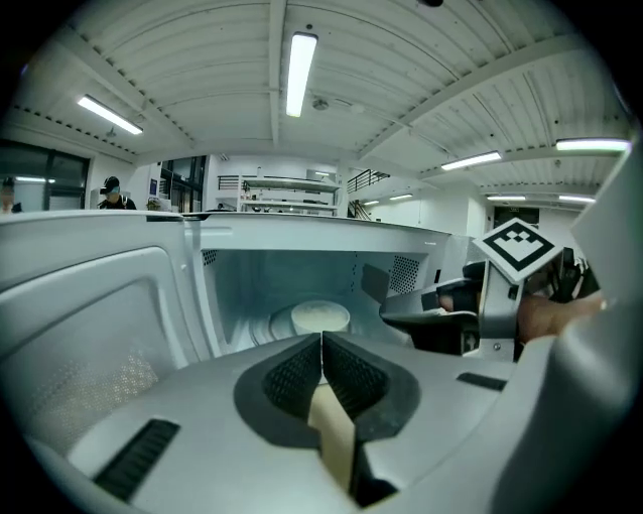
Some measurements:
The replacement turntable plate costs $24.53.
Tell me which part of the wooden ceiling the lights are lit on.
The ceiling isn't wooden; it's white and ribbed, with lit lights across several parts of it.
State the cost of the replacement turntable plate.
The replacement turntable plate costs $24.53.
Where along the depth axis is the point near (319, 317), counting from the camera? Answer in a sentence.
The depth is 25.0 cm.
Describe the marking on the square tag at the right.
A black-and-white checkered pattern with a black border
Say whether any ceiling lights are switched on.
Yes, several are on.
